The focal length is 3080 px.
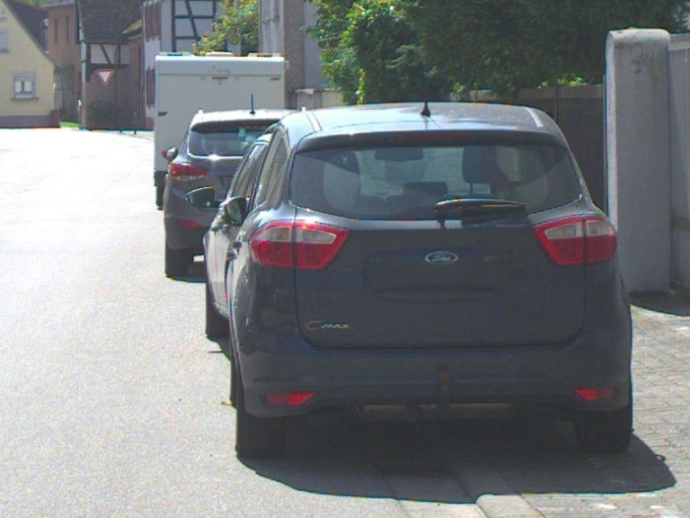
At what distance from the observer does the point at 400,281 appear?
1334 cm

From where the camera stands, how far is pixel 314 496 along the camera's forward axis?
12.8 metres

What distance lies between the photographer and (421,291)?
13.4 metres

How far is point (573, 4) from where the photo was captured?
2620cm

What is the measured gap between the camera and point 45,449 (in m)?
14.3

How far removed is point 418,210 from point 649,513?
7.65ft

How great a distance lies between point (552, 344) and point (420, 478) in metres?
0.81

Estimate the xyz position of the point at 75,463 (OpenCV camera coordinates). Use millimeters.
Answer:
(-1209, 911, 13781)

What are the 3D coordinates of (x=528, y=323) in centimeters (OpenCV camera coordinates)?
(79, 27, 1338)

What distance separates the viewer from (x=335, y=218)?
13588 mm

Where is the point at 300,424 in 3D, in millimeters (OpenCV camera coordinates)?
(-194, 713, 13437)

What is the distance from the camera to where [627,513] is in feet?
39.6

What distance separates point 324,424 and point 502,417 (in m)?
0.81

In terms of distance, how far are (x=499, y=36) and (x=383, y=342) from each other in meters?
14.2

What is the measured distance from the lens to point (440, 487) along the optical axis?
1309 centimetres

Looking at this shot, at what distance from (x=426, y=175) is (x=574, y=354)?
100 cm

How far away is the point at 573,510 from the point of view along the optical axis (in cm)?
1219

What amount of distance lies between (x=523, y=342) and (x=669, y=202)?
990 cm
